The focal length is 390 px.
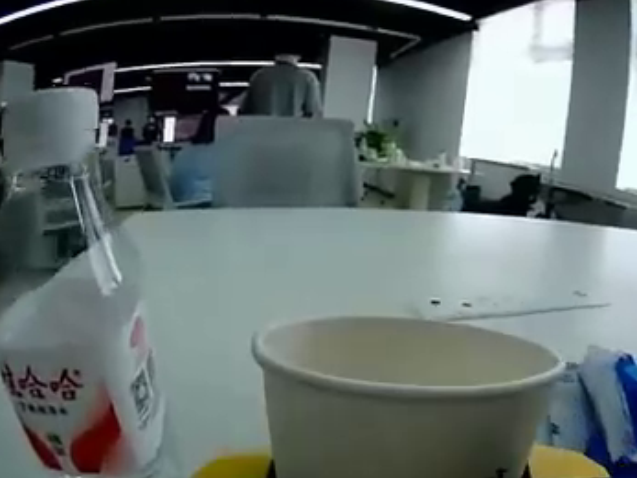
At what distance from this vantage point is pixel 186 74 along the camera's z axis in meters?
2.895

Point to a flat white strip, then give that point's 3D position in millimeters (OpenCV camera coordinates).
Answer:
[505, 306], at (208, 73, 394)

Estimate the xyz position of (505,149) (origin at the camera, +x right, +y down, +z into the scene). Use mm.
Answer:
(1832, -943, 3512)

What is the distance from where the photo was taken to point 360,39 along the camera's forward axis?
17.286 feet

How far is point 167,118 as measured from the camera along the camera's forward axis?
9.650 feet

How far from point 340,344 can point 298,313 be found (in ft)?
0.856

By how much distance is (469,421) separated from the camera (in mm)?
57

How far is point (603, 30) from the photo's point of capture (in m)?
2.148

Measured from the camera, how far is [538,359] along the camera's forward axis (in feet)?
0.281

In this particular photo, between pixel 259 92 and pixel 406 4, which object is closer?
pixel 259 92

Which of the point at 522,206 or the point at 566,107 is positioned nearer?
the point at 522,206

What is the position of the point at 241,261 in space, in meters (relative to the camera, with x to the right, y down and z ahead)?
(-0.104, 0.029, 0.515)

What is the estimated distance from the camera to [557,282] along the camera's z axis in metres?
0.481

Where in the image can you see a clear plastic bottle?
(83,368)

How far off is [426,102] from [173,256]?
17.008ft

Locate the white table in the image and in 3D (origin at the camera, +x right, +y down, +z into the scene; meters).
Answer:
(349, 258), at (0.044, 0.027, 0.542)

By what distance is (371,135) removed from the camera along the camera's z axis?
11.446 feet

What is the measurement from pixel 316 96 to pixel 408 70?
3744mm

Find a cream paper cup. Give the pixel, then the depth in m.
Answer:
(399, 458), 0.058 m

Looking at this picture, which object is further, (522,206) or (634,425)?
(522,206)

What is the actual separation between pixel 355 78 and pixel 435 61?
1190 millimetres
